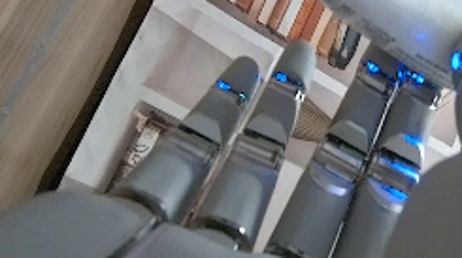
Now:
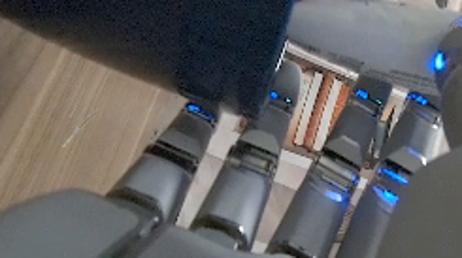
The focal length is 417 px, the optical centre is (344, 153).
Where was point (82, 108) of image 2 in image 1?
out of view
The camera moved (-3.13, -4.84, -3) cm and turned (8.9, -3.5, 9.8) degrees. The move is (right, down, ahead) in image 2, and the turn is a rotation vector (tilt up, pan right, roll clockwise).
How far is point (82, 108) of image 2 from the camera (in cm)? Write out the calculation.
Same point in image 1: out of view, so can't triangulate
Depth ≈ 25.0 cm
